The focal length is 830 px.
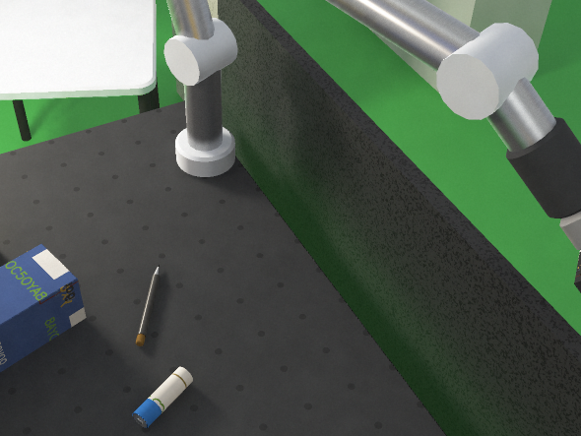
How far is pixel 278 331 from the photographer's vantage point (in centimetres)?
93.1

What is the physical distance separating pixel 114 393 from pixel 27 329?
0.11 metres

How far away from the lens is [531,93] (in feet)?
2.29

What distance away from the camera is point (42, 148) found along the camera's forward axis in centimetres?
113.6

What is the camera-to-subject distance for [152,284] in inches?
37.79

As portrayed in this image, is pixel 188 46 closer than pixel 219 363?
No

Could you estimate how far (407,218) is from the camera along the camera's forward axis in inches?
34.51

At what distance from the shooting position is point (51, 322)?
89.4 cm

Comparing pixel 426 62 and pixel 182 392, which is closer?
pixel 426 62

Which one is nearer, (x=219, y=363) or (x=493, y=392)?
(x=493, y=392)

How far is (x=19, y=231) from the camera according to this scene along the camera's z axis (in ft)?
3.36

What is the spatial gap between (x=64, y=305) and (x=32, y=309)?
4.1cm

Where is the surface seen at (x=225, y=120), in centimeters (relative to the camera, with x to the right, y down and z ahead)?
(-9.9, -15.0, 128.0)

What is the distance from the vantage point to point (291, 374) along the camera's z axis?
89.1 cm

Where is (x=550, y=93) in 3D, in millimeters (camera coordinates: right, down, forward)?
(847, -407, 2701)

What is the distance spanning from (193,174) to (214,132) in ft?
0.22

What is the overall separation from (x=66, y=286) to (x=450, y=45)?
467 millimetres
